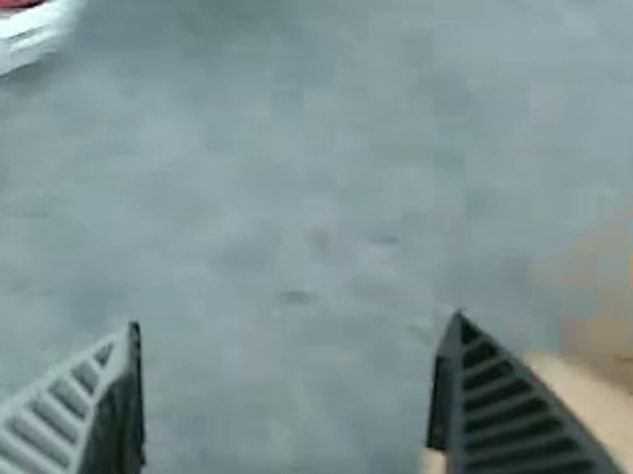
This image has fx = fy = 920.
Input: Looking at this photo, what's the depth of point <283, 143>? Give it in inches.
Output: 10.1
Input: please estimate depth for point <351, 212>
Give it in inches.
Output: 10.2
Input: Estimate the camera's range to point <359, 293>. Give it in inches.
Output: 9.8
